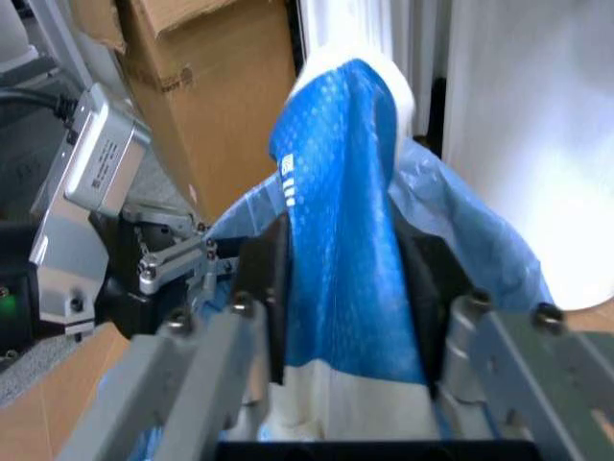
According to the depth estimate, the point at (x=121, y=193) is 0.146 m from the camera.
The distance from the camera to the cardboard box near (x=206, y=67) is 0.667 m.
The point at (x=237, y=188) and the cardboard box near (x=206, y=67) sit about 0.236 m from each other.
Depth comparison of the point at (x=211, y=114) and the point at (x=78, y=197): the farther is the point at (x=211, y=114).
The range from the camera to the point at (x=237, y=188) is 0.812 m.
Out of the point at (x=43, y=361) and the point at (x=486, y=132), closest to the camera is the point at (x=486, y=132).
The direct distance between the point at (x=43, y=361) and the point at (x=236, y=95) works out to 0.631 m.
